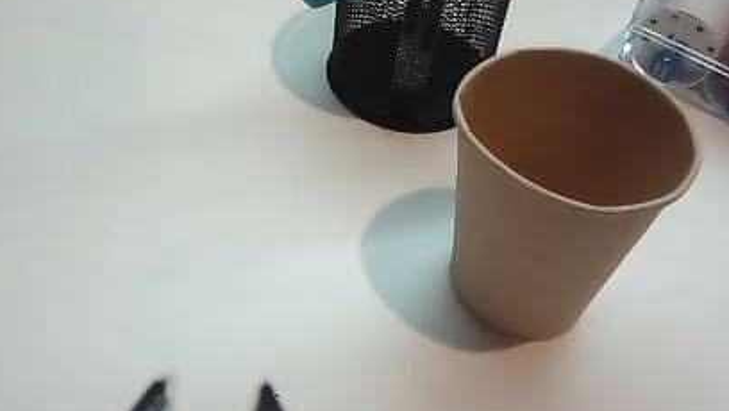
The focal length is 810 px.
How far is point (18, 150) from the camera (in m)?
0.374
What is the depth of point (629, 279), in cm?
33.1
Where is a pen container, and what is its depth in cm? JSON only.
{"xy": [420, 22], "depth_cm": 34.5}
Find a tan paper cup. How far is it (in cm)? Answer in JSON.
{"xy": [574, 147], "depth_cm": 31.0}
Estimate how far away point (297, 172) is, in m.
0.368
